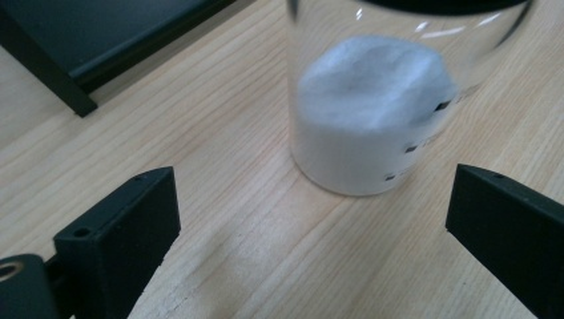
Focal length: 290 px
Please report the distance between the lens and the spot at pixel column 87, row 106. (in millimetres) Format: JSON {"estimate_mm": 123}
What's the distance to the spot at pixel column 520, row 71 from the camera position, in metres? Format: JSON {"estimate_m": 0.139}
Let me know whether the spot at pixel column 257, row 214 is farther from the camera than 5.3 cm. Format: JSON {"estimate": true}
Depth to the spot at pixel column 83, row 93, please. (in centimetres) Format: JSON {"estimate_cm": 11.9}
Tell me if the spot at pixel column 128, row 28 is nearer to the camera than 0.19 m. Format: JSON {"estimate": true}
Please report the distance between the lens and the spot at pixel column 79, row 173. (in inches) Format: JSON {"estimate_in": 4.5}
